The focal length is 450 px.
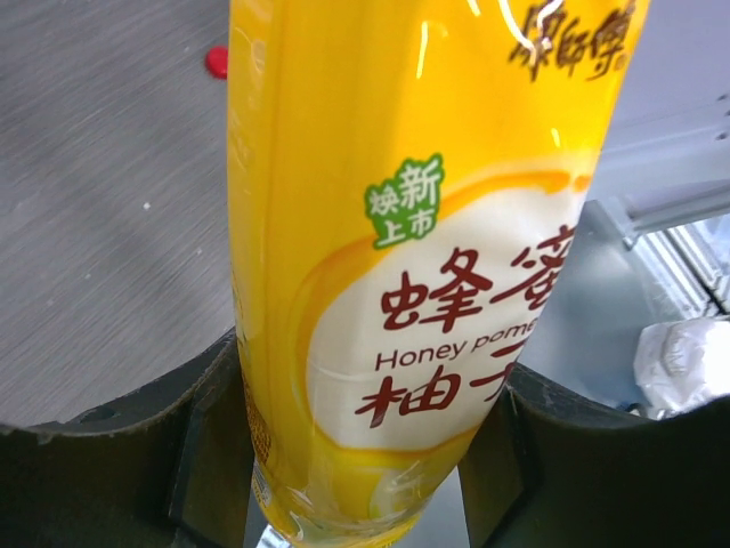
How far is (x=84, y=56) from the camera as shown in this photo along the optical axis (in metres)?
0.410

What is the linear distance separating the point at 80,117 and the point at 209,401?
0.419m

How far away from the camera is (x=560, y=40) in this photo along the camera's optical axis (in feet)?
0.168

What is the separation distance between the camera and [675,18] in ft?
1.742

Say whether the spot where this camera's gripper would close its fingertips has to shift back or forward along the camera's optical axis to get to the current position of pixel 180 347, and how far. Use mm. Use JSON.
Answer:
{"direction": "forward", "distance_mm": 257}

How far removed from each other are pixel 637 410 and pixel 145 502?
74.6cm

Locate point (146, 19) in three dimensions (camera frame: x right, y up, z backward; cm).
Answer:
(-21.9, 25.5, -44.1)

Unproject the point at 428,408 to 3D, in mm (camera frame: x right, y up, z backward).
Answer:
(11, -24, -81)

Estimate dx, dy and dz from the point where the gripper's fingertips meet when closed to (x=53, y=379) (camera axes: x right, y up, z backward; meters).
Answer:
(-0.251, -0.065, -0.210)

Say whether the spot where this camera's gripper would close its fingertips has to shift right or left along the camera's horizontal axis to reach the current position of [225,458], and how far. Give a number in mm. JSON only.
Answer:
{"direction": "left", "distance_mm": 29}

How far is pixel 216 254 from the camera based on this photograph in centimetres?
43.5

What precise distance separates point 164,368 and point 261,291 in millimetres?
373

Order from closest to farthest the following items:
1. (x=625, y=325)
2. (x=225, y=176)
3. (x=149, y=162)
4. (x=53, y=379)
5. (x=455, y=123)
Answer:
1. (x=455, y=123)
2. (x=53, y=379)
3. (x=149, y=162)
4. (x=225, y=176)
5. (x=625, y=325)

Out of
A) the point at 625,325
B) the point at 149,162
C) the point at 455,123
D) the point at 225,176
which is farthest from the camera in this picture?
the point at 625,325

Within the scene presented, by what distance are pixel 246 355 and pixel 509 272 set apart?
52 millimetres

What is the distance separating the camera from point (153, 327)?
399 mm

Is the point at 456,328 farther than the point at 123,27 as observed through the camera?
No

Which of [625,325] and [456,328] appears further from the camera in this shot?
[625,325]

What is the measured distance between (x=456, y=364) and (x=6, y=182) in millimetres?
438

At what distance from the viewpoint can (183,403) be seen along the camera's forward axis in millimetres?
81

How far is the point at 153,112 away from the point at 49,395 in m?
0.269

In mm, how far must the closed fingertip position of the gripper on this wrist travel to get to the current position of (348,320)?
84

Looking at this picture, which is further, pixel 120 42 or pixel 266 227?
pixel 120 42

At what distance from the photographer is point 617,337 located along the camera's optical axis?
67.8 cm

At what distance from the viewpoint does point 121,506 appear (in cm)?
6.1

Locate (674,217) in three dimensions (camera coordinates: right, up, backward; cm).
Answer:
(47.8, 9.1, -68.7)

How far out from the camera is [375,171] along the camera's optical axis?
5.5 centimetres
